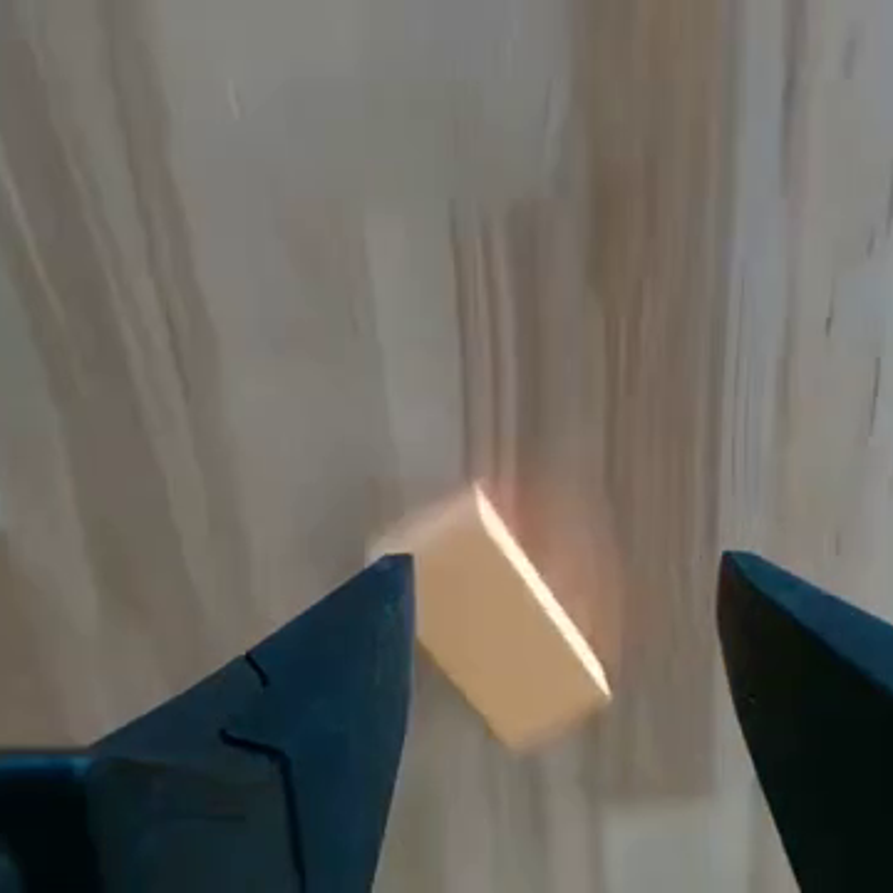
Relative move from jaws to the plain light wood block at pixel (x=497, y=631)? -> Should be 1.1 centimetres to the left, 5.0 centimetres down and 6.5 centimetres forward.
